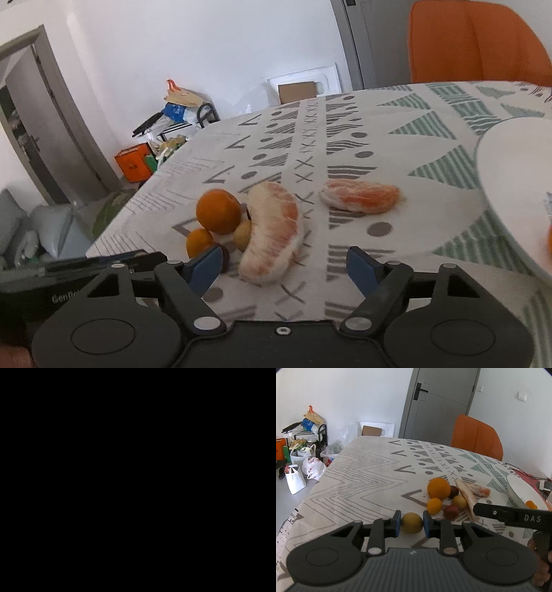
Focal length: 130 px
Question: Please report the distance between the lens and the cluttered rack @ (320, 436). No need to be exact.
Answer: Approximately 1.19m.

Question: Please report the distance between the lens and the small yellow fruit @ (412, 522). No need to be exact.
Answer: Approximately 0.13m.

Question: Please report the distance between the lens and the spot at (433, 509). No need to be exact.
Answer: Approximately 0.19m.

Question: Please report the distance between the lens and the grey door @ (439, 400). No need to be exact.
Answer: Approximately 1.37m.

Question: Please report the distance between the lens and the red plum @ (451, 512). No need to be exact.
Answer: Approximately 0.19m.

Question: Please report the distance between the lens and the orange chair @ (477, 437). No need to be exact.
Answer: Approximately 0.77m.

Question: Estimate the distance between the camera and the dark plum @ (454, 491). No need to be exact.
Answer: Approximately 0.23m.

